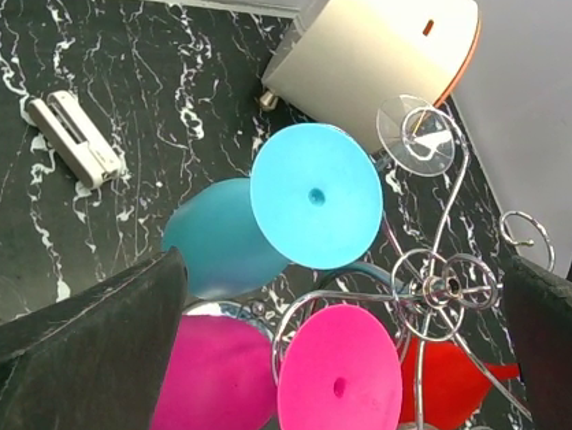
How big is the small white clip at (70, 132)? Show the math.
Physical size: about 10.1 cm
Edges: (46, 99), (106, 180)
Size in pixels = sqrt((106 - 46)^2 + (180 - 99)^2) = 101 px
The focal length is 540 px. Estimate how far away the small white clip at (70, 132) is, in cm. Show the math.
Depth = focal length * physical size / size in pixels = 540 * 10.1 / 101 = 54.0 cm
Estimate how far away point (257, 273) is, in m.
0.337
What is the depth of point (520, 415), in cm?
78.6
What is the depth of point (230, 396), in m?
0.275
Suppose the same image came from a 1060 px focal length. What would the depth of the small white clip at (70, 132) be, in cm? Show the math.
Depth = focal length * physical size / size in pixels = 1060 * 10.1 / 101 = 106.0 cm
